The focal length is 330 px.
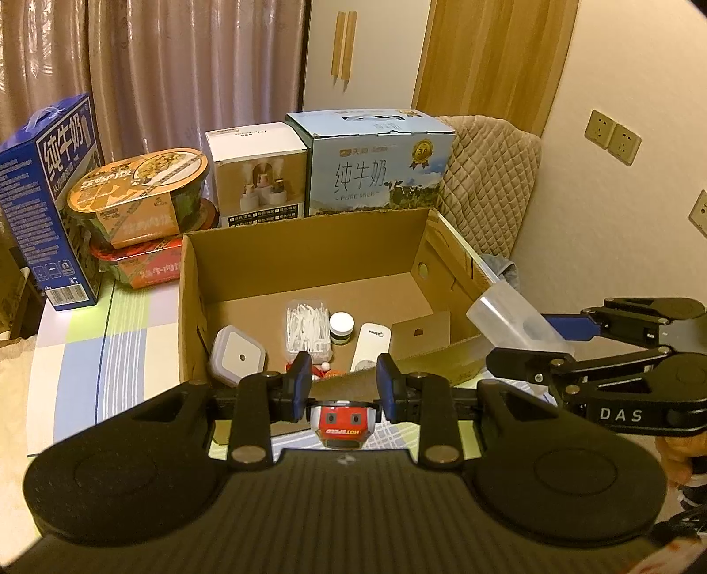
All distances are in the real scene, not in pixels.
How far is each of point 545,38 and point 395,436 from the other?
0.955 metres

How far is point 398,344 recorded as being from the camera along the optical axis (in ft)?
1.363

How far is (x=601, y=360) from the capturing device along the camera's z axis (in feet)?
0.399

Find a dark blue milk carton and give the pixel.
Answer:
(48, 198)

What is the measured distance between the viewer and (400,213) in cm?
43.6

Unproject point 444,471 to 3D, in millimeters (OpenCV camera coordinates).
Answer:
(20, 39, 56)

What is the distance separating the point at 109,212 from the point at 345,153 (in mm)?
330

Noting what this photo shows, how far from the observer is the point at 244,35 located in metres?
0.950

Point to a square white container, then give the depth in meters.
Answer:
[236,355], 0.345 meters

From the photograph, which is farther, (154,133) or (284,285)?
(154,133)

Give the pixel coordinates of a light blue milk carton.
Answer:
(376, 168)

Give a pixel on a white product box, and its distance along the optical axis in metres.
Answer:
(259, 172), 0.419 metres

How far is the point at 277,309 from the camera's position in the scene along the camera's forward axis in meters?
0.452

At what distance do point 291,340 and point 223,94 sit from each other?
45.42 inches

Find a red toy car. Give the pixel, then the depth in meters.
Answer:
(340, 424), 0.116 meters

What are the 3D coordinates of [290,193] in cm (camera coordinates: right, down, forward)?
(-8.1, -12.7, 46.7)

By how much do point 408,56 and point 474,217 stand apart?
1.457 feet

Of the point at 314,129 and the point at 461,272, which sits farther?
the point at 314,129

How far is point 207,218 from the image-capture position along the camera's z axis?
44.4 centimetres

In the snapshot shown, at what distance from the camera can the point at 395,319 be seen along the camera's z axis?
46.7 cm

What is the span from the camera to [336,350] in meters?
0.416

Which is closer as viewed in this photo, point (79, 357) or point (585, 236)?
point (79, 357)

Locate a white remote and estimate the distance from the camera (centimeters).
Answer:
(370, 347), 40.8 centimeters
